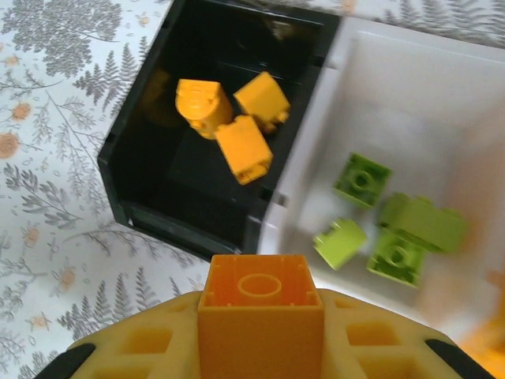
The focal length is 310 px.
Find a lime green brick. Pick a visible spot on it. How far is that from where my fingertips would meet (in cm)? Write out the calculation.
Where the fingertips would meet: pixel (258, 306), depth ≈ 9.3 cm
Lime green brick: pixel (337, 245), depth ≈ 20.7 cm
Forward = object depth - fingertip depth = 20.7 - 9.3 = 11.4 cm
Right of the fingertips ≈ 5.4 cm
Down from the fingertips ≈ 0.2 cm
Total distance = √(forward² + right² + down²) = √(11.4² + 5.4² + 0.2²) = 12.6 cm
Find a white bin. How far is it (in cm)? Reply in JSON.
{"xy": [407, 99], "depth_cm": 22.7}
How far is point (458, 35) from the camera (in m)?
0.257
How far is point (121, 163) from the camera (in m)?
0.213
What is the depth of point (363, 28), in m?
0.188
